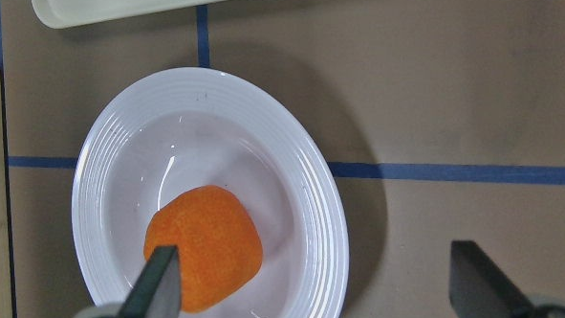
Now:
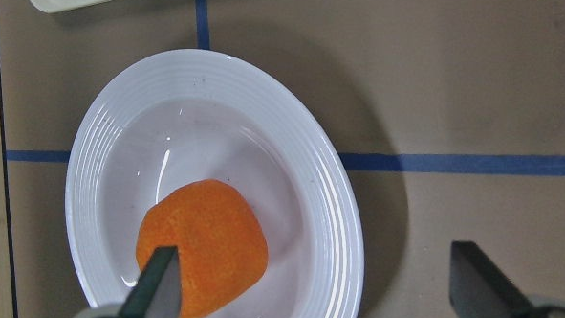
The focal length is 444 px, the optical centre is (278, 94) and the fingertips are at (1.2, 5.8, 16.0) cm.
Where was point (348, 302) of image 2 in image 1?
[334, 295]
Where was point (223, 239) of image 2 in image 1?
[224, 239]
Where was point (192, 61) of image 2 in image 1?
[195, 78]
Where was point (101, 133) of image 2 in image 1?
[108, 142]
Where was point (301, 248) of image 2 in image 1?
[292, 247]
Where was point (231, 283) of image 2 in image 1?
[231, 278]
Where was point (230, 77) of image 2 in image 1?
[230, 93]
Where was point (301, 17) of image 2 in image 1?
[294, 41]
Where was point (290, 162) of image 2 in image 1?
[283, 170]
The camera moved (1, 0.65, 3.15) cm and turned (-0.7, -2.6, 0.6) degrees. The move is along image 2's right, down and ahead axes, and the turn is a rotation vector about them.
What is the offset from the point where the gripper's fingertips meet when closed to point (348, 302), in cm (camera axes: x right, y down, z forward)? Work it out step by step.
Same point in image 1: (334, 295)
Lens distortion: small, but the point shifts too little to triangulate reliably
Depth by eye: about 23.3 cm
Right of the camera = (x - centre x) * depth / focal length = (348 - 278) * 23.3 / 444 = 3.7 cm
Down from the camera = (y - centre y) * depth / focal length = (302 - 94) * 23.3 / 444 = 10.9 cm
Offset = (right, down, depth) - fingertips = (3.7, 10.9, 23.3) - (1.2, 5.8, 16.0) = (2.5, 5.1, 7.3) cm
Between the fingers? no
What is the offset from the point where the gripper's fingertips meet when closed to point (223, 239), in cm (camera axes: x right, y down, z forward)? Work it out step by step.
Same point in image 1: (224, 239)
Lens distortion: small
Corrected for the turn = (224, 239) rotated by (0.7, 2.6, -0.6) degrees = (246, 233)
Shift in x = 246 - 223 = 23 px
Pixels from centre = 246 - 278 = -32 px
Depth = (focal length * move right - pixels from centre * move ahead) / shift = (444 * 1 - (-32) * 3.15) / 23 = (444 - (-100.8)) / 23 = 544.8 / 23 = 23.7 cm
Right of the camera = (x - centre x) * depth / focal length = (223 - 278) * 23.7 / 444 = -2.9 cm
Down from the camera = (y - centre y) * depth / focal length = (239 - 94) * 23.7 / 444 = 7.7 cm
Offset = (right, down, depth) - fingertips = (-2.9, 7.7, 23.7) - (1.2, 5.8, 16.0) = (-4.1, 1.9, 7.7) cm
Between the fingers? no
